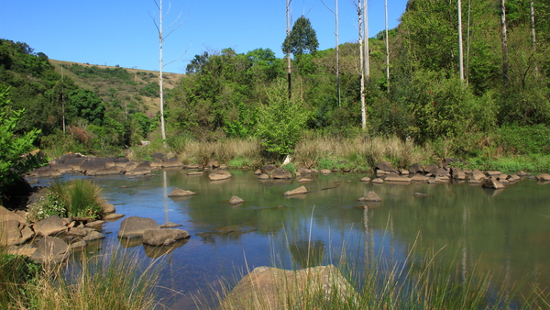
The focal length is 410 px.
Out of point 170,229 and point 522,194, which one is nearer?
point 170,229

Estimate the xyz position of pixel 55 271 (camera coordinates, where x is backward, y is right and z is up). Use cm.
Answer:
(-495, -265, -141)

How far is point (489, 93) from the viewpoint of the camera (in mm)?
20078

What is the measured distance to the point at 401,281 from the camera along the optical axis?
5805mm

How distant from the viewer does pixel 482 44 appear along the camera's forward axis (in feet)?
88.8

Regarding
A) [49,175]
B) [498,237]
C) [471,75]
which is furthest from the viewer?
[471,75]

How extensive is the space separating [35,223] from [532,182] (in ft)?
51.0

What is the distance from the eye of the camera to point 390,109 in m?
21.2

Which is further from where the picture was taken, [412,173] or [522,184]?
[412,173]

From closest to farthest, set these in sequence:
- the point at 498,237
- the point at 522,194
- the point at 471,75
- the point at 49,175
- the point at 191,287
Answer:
1. the point at 191,287
2. the point at 498,237
3. the point at 522,194
4. the point at 49,175
5. the point at 471,75

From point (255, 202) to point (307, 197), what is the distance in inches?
68.7

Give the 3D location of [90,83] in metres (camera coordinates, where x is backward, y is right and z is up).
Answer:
(-78.38, -35.32, 13.76)

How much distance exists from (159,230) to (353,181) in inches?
389

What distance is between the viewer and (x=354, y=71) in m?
32.6

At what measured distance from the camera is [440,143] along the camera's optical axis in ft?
62.7

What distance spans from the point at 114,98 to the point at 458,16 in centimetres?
5979

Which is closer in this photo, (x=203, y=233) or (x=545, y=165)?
(x=203, y=233)

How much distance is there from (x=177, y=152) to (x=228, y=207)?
660 inches

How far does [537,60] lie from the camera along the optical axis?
69.7 ft

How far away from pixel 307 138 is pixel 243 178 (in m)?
5.12

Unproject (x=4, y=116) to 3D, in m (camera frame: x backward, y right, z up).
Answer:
(-10.71, -7.08, 1.02)

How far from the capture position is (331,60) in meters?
42.9

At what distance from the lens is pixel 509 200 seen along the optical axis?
39.3 feet
